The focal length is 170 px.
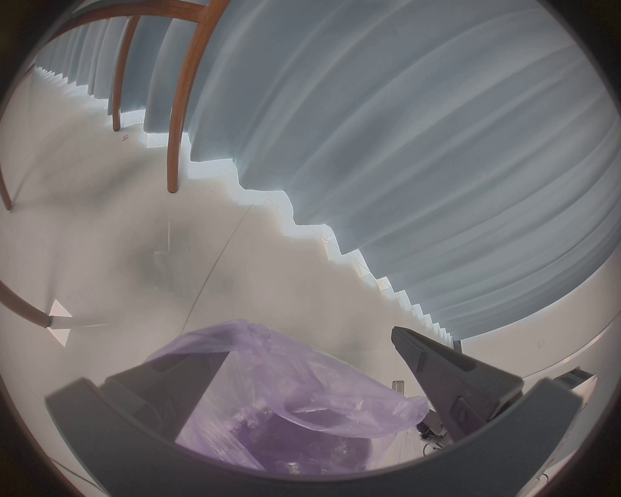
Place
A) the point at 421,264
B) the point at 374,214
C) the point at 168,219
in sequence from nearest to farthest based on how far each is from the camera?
the point at 168,219 → the point at 374,214 → the point at 421,264

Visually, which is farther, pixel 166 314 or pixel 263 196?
pixel 263 196

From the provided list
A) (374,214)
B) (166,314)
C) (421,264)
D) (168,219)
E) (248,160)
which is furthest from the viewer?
(421,264)

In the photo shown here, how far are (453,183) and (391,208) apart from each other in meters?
0.187

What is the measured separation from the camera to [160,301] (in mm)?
247

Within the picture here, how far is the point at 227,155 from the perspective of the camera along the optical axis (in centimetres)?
42.5

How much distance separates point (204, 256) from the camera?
0.342 m

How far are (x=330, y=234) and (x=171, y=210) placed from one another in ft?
1.691

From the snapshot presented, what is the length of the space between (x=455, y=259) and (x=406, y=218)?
32.3 centimetres

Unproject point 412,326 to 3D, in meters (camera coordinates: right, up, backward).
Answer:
(0.586, -0.440, -0.815)

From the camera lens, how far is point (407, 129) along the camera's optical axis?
252 millimetres

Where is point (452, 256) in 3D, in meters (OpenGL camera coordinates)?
(0.534, -0.026, -0.509)

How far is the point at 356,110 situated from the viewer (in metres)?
0.299

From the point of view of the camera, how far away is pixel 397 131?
26.6 centimetres

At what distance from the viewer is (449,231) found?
1.450 feet

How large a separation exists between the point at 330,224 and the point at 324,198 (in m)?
0.174

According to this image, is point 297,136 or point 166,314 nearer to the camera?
point 166,314

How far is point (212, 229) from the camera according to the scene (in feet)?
1.244

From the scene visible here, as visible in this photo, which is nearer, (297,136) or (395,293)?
(297,136)

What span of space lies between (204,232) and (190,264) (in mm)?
87

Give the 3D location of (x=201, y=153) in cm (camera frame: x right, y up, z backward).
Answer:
(-30.3, 26.9, -37.9)

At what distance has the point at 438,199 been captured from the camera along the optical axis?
359 mm

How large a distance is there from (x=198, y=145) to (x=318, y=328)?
0.614 metres
